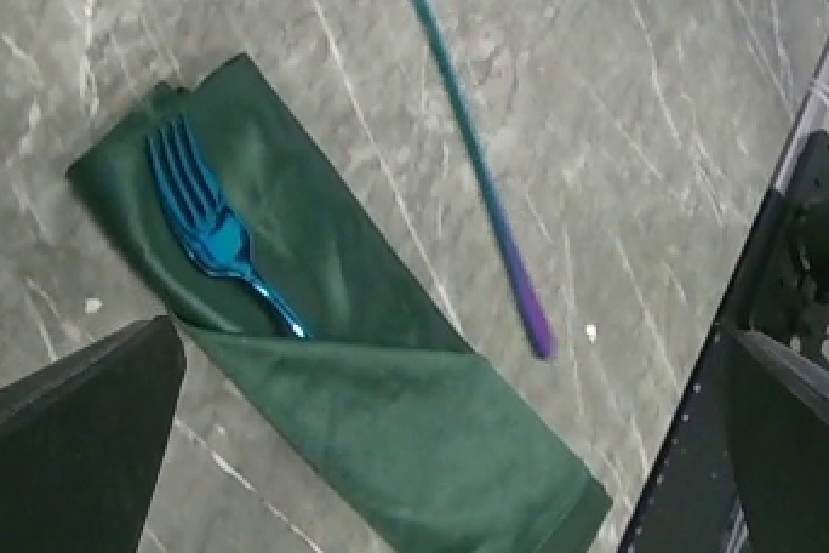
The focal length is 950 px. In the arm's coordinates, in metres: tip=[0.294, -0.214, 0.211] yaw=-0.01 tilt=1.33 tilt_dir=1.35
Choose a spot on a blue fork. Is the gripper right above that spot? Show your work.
Blue fork: at (209, 231)
Going straight down, the gripper lands at: (49, 464)
Offset right in the image ≈ 0.033 m
Offset up in the image ≈ 0.079 m
Image right, in the arm's axes = (cos(yaw), sin(yaw)) = (cos(-0.01), sin(-0.01)) = (1.000, -0.010)
Image up, in the arm's axes = (-sin(yaw), cos(yaw)) = (0.010, 1.000)
Move = offset right × image right + offset up × image up = 0.033 × (1.000, -0.010) + 0.079 × (0.010, 1.000) = (0.034, 0.079) m
New position = tip + move = (0.294, -0.214) + (0.034, 0.079) = (0.328, -0.135) m
Distance to move = √(0.034² + 0.079²) = 0.086 m
Lined up (within 0.02 m)? 0.086 ≥ 0.02, so no
